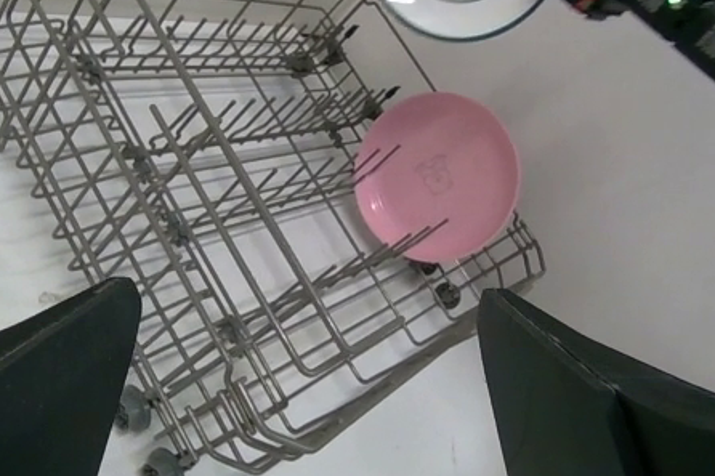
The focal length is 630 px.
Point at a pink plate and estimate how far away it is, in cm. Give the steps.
Pixel: (435, 162)
Endpoints: (438, 93), (438, 262)
Size in the image = 262 - 93 = 169 px
Actual size: about 19.5 cm
Depth = focal length * actual size / size in the image = 630 * 19.5 / 169 = 72.7 cm
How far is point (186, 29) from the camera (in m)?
0.75
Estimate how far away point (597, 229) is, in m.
0.85
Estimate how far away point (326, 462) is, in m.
0.58
